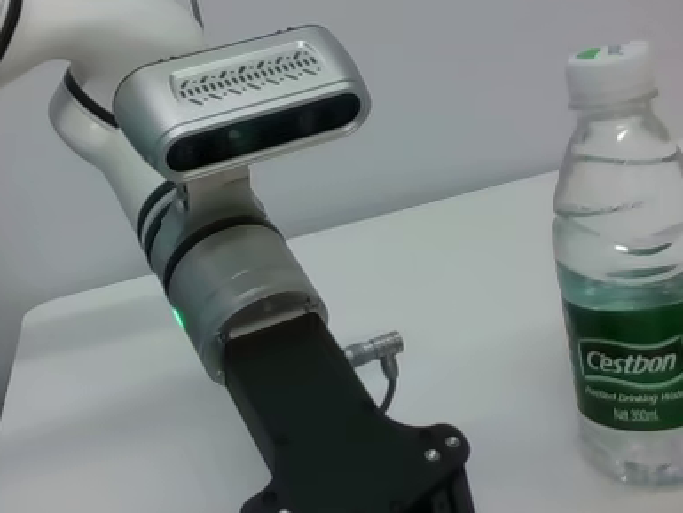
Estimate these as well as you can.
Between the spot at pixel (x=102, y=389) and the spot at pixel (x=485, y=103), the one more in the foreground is the spot at pixel (x=102, y=389).
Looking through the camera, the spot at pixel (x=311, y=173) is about 87.7 centimeters away.
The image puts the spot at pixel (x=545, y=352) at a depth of 58.8 centimeters.
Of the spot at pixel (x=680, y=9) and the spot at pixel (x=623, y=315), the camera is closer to the spot at pixel (x=623, y=315).
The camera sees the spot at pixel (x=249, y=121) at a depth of 40.0 centimeters.
